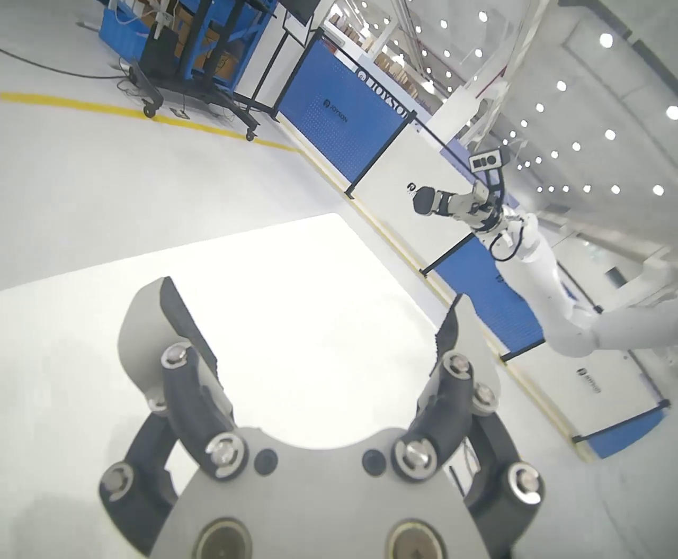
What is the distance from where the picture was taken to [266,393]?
0.311 meters

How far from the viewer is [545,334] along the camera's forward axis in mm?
601

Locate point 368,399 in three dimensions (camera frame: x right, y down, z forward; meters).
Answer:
(0.077, 0.197, 0.429)

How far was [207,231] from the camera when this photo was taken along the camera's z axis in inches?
52.21

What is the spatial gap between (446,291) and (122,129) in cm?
344.7

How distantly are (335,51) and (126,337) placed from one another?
4.026m

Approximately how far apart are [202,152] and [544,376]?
4404 mm

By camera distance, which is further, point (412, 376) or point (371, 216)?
point (371, 216)

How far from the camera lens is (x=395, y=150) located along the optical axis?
2.983m

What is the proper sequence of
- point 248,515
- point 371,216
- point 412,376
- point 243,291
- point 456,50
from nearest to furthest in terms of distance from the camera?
point 248,515, point 243,291, point 412,376, point 371,216, point 456,50

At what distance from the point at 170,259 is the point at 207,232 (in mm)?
1088

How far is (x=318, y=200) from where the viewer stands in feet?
8.538

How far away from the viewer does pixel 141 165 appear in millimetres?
1303

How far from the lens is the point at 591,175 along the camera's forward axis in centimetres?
458.7

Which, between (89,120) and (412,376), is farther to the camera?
(89,120)

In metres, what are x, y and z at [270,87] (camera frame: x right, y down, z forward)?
(-0.686, -2.526, 3.145)

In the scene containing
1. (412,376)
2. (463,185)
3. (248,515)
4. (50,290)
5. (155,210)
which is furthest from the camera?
(463,185)

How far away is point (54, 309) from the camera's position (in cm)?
21.7

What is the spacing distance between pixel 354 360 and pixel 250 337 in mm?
208

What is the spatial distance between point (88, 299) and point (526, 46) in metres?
6.204

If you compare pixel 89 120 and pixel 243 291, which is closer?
pixel 243 291

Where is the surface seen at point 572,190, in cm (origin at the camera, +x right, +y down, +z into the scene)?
(556.2, -209.5, 530.7)

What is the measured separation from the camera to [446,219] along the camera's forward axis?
9.739ft
